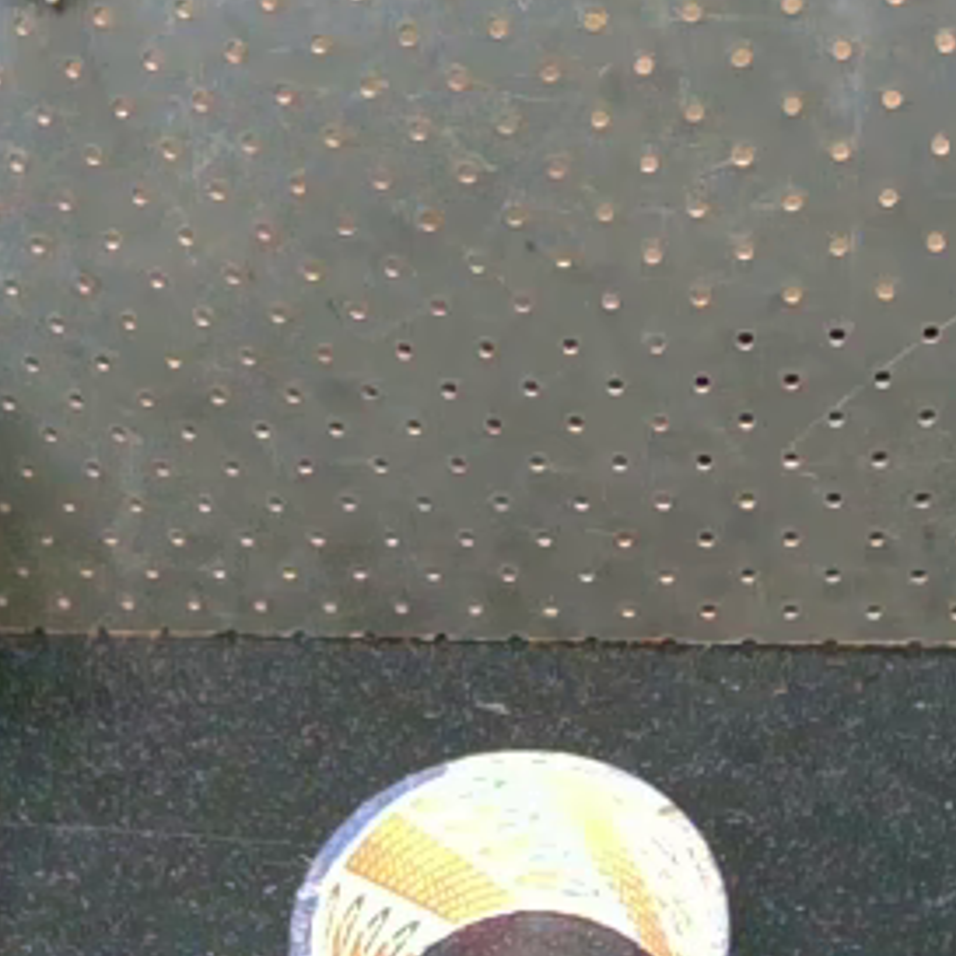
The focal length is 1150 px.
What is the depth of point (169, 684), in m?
0.391
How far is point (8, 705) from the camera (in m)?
0.391
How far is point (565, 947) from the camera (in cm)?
28.0
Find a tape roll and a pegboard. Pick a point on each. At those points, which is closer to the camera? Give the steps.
Tape roll: pixel (516, 835), depth: about 27.2 cm
Pegboard: pixel (954, 257), depth: about 30.7 cm
Compare the depths: 27.2 < 30.7
Closer to the camera: tape roll
